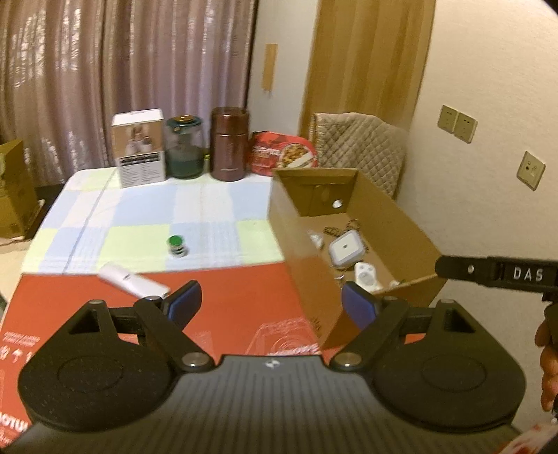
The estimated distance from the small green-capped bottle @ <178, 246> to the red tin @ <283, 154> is 42 cm.
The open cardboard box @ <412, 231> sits 43 cm from the camera.
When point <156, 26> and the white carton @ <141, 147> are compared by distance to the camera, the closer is the white carton @ <141, 147>.
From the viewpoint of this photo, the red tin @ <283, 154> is 74 cm away.
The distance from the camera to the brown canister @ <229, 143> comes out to 67 cm.
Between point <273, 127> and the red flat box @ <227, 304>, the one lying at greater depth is point <273, 127>.
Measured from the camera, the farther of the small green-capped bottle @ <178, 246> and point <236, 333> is the small green-capped bottle @ <178, 246>.
